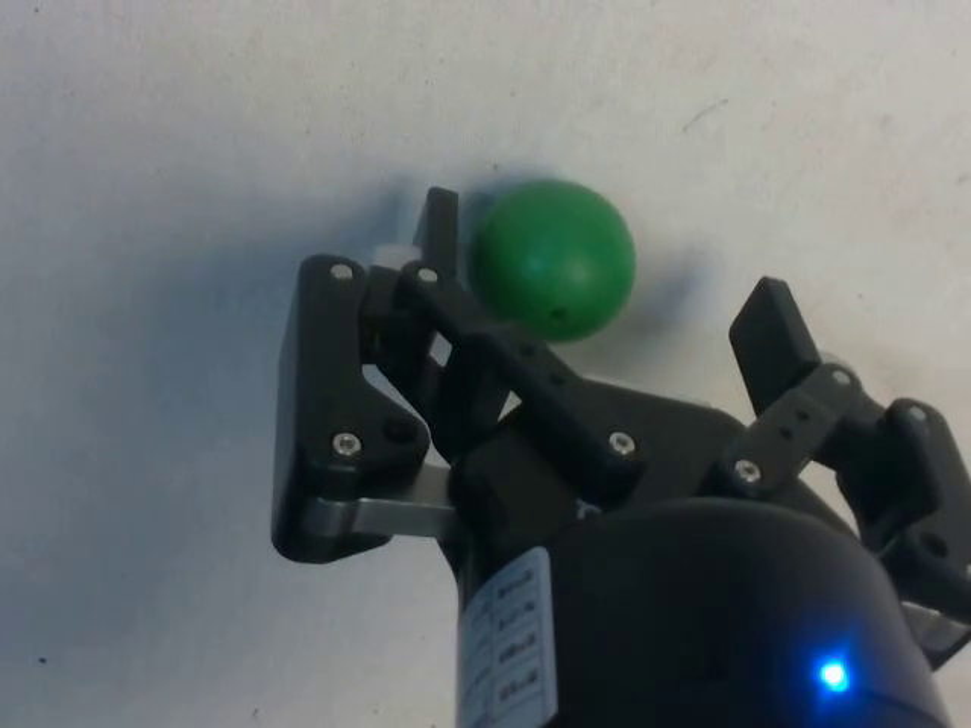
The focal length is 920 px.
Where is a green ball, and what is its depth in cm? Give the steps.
Position in the image: (554, 258)
Opposite edges: (479, 224), (630, 292)
Size in pixels = sqrt((630 - 479)^2 + (292 - 224)^2) = 166 px
Actual size ≈ 4.3 cm
Depth = focal length * actual size / size in pixels = 920 * 4.3 / 166 = 23.8 cm
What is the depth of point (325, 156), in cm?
24.3
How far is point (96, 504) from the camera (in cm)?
30.7
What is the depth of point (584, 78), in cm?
23.7
